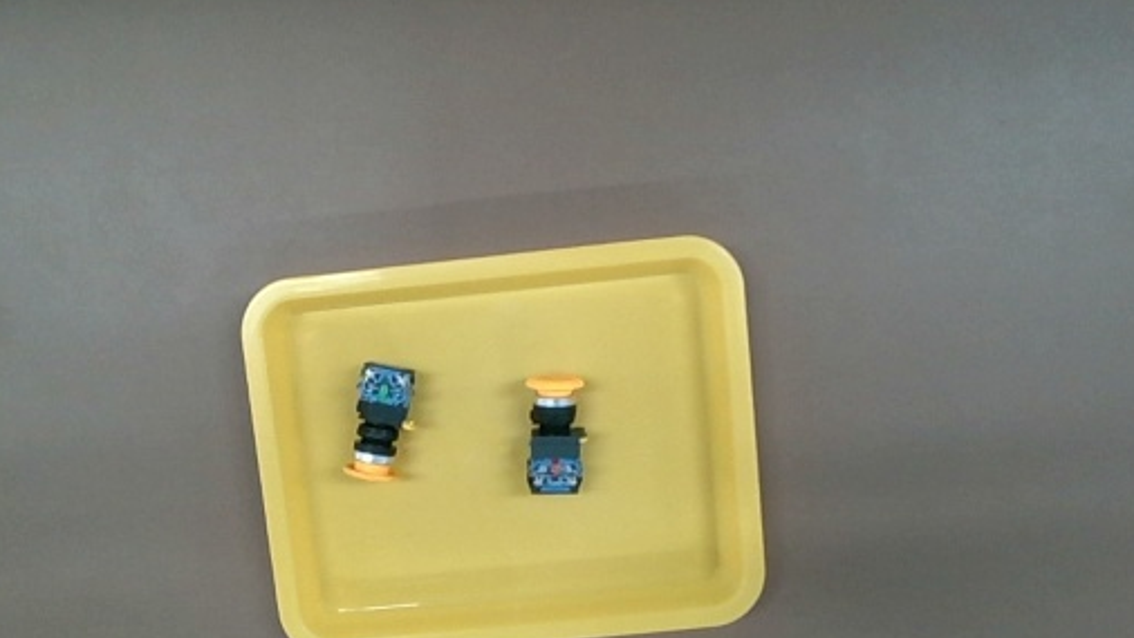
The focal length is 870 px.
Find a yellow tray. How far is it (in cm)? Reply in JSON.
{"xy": [444, 558], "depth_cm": 61.6}
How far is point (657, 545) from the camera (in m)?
0.61
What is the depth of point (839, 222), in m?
0.58
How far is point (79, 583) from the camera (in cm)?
62.7
